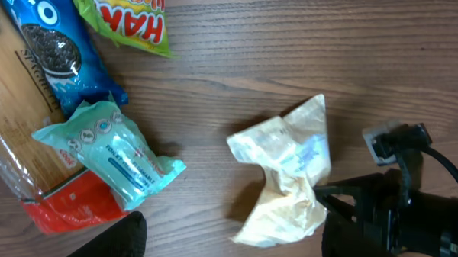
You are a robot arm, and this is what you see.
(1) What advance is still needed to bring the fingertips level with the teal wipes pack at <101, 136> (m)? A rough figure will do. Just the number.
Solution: 0.12
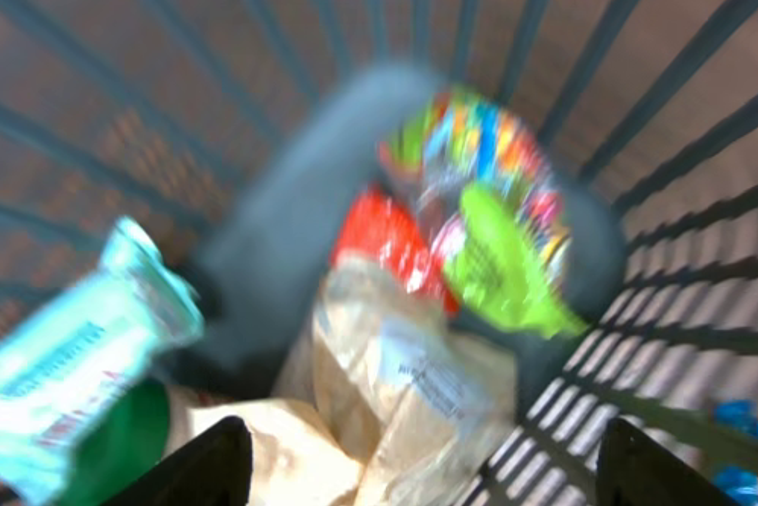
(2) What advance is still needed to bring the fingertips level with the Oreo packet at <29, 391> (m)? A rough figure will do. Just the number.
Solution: 0.10
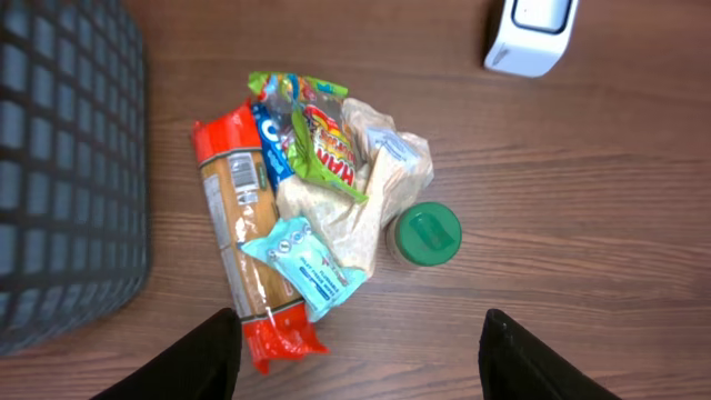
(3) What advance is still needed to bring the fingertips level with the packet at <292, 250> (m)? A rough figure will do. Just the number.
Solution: 0.24
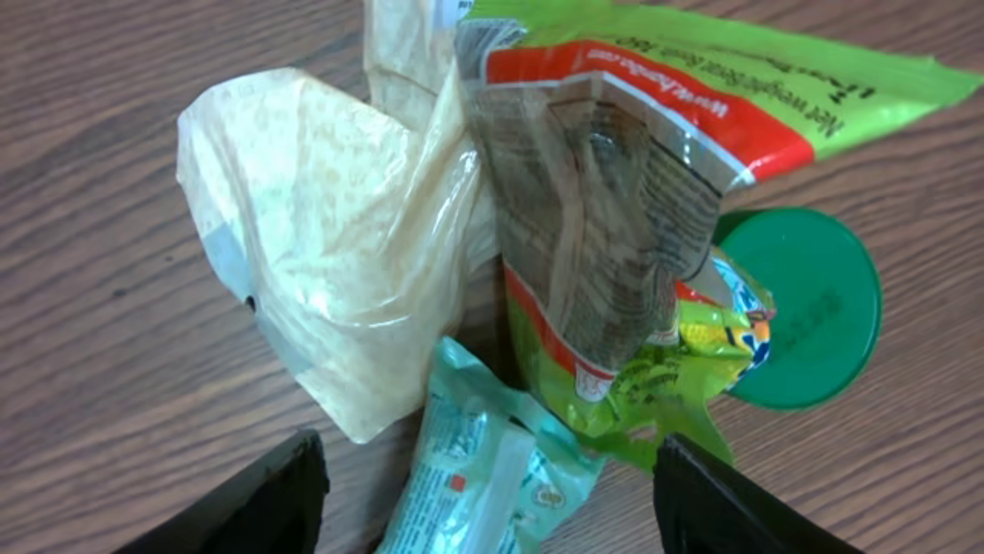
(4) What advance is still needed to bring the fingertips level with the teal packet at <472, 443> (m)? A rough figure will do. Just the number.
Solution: 0.05
